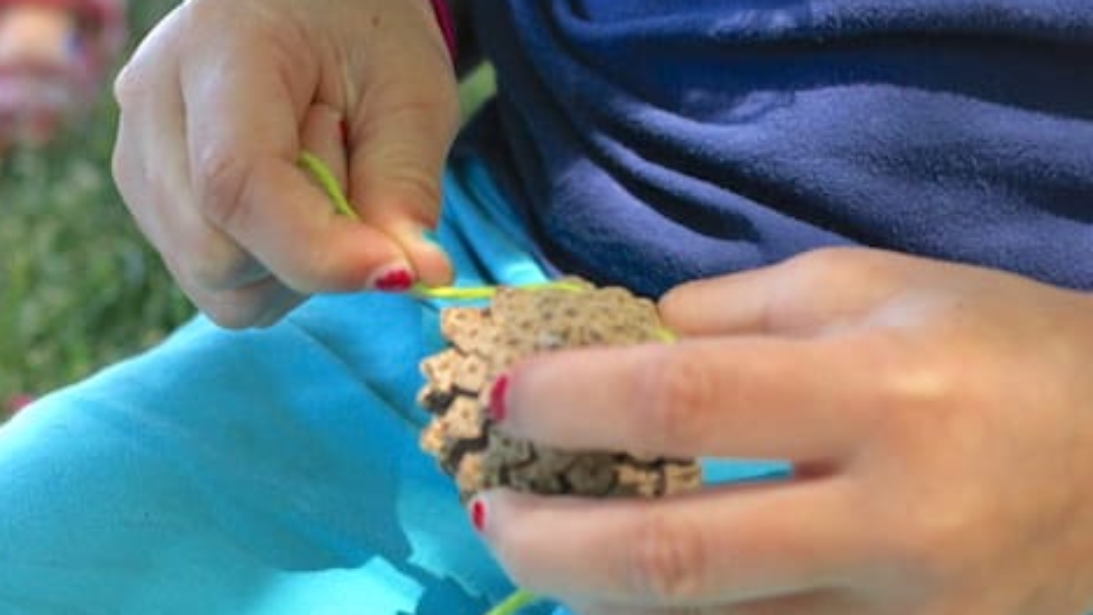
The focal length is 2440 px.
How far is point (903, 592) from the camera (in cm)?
39.6
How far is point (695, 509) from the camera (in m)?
0.388
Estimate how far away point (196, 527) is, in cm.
49.5
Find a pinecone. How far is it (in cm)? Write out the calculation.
Location: (497, 355)
Edge pixels: (441, 331), (697, 485)
Apparent span = sqrt((697 - 441)^2 + (485 - 331)^2) = 299 px
Physical span ≈ 5.2 cm
Distance from the camera = focal length * physical span / apparent span = 2440 * 5.2 / 299 = 42.4 cm
